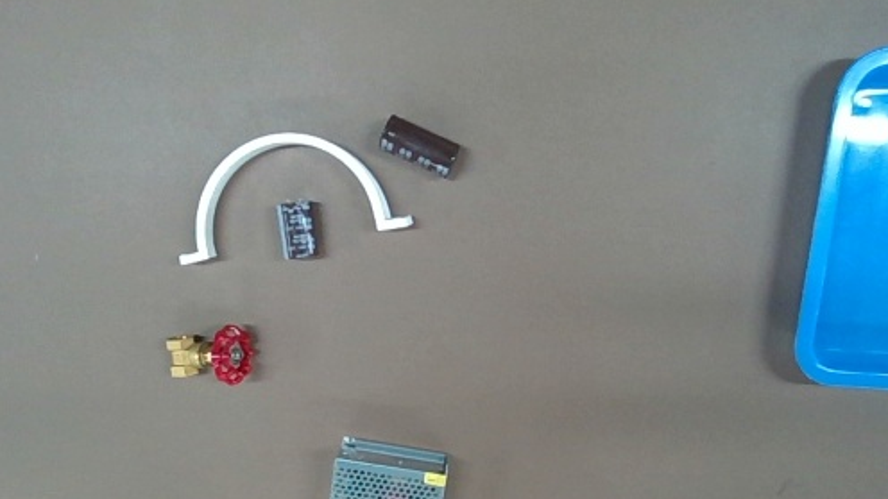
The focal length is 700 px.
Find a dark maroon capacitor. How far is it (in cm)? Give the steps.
Position in the image: (409, 142)
Opposite edges: (383, 130), (455, 162)
Apparent size = √((455 − 383)² + (162 − 130)²) = 79 px
Actual size ≈ 6.3 cm
Distance from the camera = focal length × actual size ÷ apparent size = 700 × 6.3 ÷ 79 = 55.8 cm
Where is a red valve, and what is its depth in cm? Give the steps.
Position in the image: (233, 351)
Opposite edges: (233, 324), (233, 383)
Apparent size = 383 − 324 = 59 px
Actual size ≈ 5.1 cm
Distance from the camera = focal length × actual size ÷ apparent size = 700 × 5.1 ÷ 59 = 60.5 cm
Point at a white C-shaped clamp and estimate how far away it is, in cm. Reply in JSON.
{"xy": [290, 138], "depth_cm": 56.5}
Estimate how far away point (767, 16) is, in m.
0.543
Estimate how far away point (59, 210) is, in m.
0.611
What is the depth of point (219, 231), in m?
0.607
